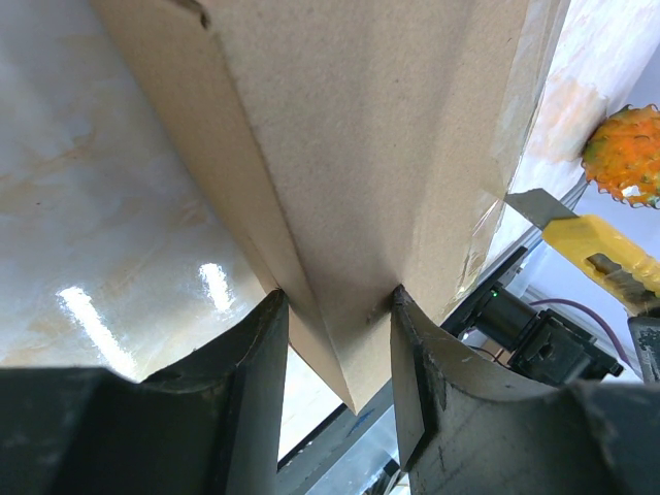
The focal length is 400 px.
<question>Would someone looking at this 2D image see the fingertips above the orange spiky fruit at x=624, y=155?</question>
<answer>no</answer>
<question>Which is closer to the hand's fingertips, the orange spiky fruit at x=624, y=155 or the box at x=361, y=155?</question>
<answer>the box</answer>
